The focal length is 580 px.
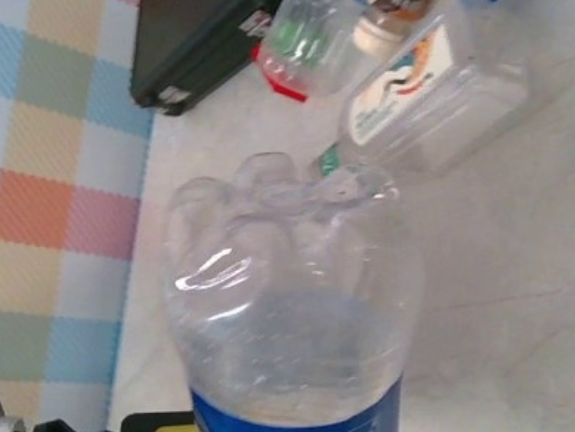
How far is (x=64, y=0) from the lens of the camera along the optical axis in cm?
78.3

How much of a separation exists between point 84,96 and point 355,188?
0.735m

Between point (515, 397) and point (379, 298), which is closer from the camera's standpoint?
point (379, 298)

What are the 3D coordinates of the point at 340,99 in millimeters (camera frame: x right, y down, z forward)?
(41, -88, 453)

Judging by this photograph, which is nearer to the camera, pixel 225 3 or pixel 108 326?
pixel 225 3

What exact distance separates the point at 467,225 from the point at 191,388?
0.233m

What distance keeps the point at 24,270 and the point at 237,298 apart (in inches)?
27.45

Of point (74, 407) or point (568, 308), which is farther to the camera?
point (74, 407)

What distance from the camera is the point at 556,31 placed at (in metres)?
0.307

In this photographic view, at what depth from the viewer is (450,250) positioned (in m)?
0.335

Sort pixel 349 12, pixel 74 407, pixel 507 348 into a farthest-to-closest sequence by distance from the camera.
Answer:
pixel 74 407 → pixel 349 12 → pixel 507 348

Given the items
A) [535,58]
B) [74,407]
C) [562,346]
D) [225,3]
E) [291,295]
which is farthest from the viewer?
[74,407]

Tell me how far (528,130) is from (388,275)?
0.223m

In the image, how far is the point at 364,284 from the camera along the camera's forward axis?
0.119 m

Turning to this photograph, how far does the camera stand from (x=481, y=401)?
29.6cm

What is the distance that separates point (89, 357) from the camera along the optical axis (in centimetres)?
77.5

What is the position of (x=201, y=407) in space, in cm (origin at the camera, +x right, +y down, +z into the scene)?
(-2.0, 4.5, 13.3)

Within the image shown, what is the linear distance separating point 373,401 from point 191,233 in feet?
0.182

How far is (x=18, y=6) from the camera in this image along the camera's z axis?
750 mm

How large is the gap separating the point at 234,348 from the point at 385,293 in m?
0.034

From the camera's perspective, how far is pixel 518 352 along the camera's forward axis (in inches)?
11.21

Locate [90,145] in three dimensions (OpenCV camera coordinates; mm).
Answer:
(-261, -92, 792)

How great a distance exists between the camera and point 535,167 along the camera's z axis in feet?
0.983
